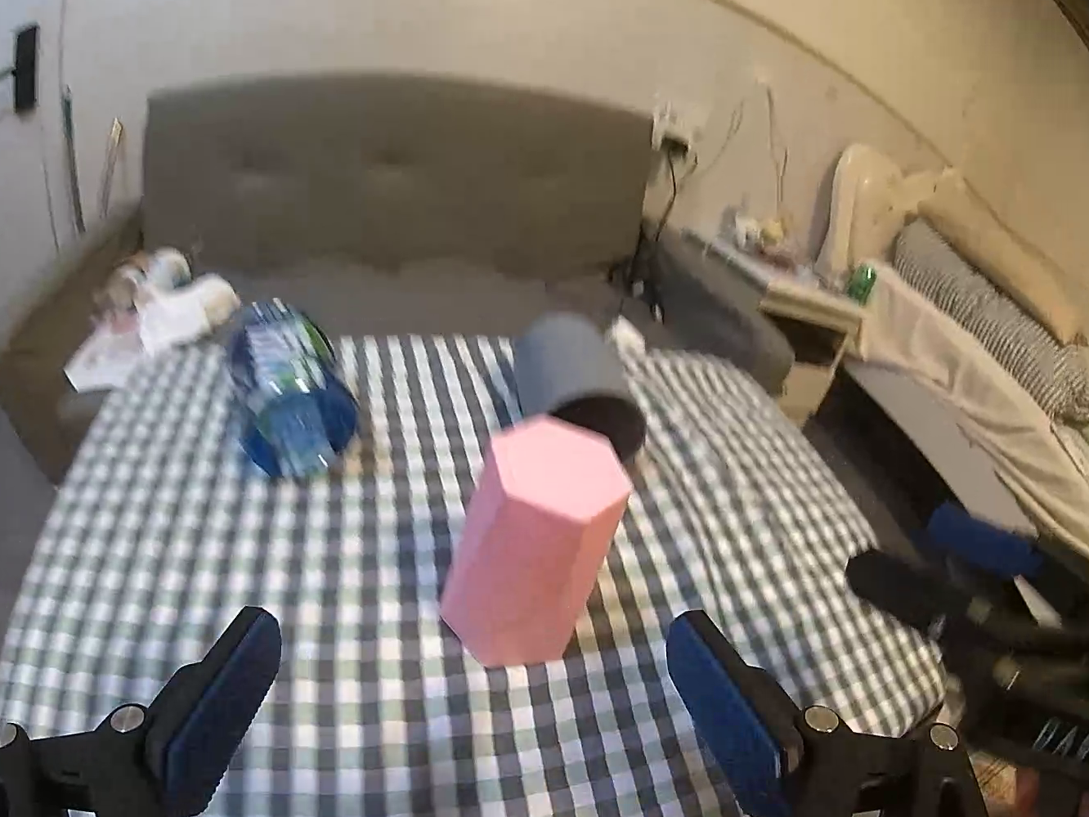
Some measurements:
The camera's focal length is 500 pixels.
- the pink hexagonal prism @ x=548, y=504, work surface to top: 3.7 inches.
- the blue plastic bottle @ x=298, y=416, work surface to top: 2.6 inches.
